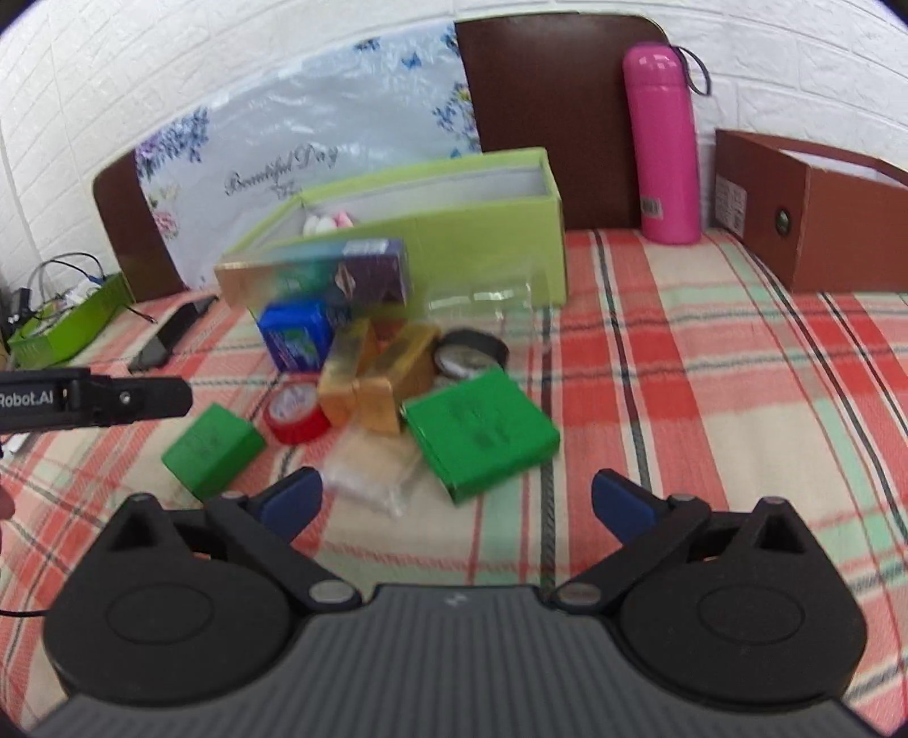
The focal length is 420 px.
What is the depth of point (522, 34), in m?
0.31
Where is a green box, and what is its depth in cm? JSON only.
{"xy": [219, 444], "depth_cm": 23.1}
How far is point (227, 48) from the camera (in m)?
0.35
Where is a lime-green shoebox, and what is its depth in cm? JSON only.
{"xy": [480, 218], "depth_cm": 26.7}
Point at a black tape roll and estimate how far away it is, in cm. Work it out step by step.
Position in the image: (465, 352)
Endpoints: (434, 358), (506, 346)
Size in pixels = √((506 − 434)² + (358 − 346)²) = 73 px
True size ≈ 4.6 cm
Depth = focal length × true size ÷ size in pixels = 420 × 4.6 ÷ 73 = 26.5 cm
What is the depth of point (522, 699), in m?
0.04
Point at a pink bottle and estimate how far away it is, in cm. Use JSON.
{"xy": [657, 78], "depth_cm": 27.0}
